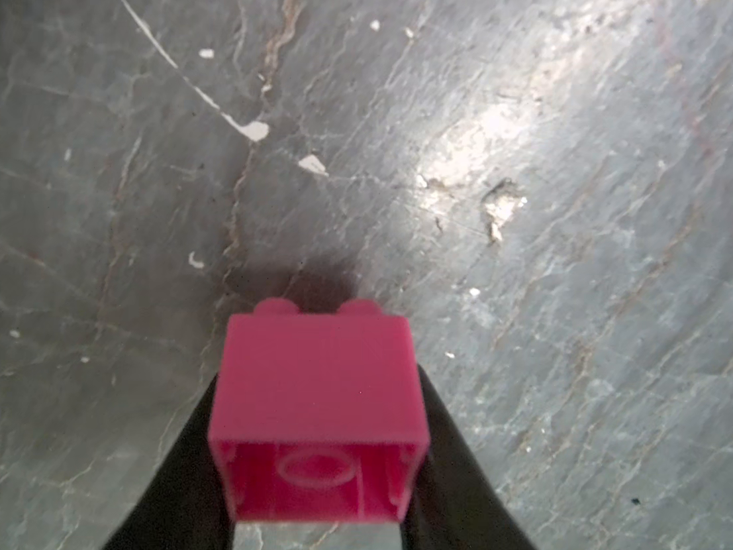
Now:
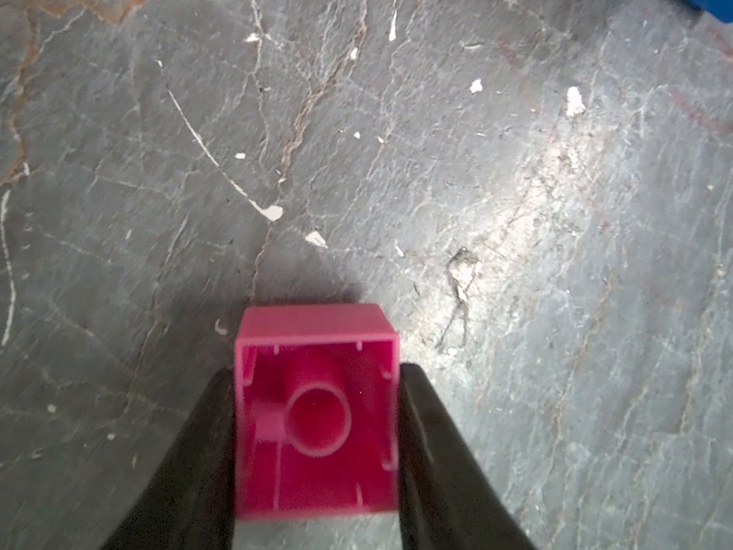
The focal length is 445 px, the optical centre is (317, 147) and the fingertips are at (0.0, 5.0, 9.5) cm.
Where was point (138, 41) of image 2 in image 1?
out of view
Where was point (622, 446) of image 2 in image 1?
[652, 384]
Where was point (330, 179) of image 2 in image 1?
[334, 88]
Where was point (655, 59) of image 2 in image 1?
out of view
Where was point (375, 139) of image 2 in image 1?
[401, 31]
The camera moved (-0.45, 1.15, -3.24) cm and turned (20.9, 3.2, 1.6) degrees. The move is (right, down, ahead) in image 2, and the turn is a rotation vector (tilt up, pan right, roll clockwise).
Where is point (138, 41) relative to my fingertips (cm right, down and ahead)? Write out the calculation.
Match in image 1: out of view, so can't triangulate
Estimated depth ≈ 10.5 cm
Right of the camera ≈ -4.2 cm
Down from the camera ≈ -2.3 cm
From the fingertips = (right, down, depth) − fingertips = (-4.2, -2.3, 10.5) − (0.0, 5.0, 9.5) = (-4.2, -7.3, 1.0) cm
Between the fingers? no
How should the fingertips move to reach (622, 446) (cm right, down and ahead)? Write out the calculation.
Match in image 1: (652, 384)
Lens distortion: small
Corrected for the turn = (652, 384) rotated by (-20.9, -3.2, -1.6) degrees = (725, 622)
Disparity in y = 622 − 446 = 176 px
Pixels from centre = 622 − 147 = 475 px
Depth = (focal length × move down − pixels from centre × move ahead) ÷ disparity = (445 × 1.15 − 475 × (-3.24)) ÷ 176 = (511.75 − (-1539)) ÷ 176 = 2050.75 ÷ 176 = 11.7 cm
Right of the camera ≈ 8.1 cm
Down from the camera ≈ 7.4 cm
From the fingertips = (right, down, depth) − fingertips = (8.1, 7.4, 11.7) − (0.0, 5.0, 9.5) = (8.1, 2.4, 2.2) cm
Between the fingers? no
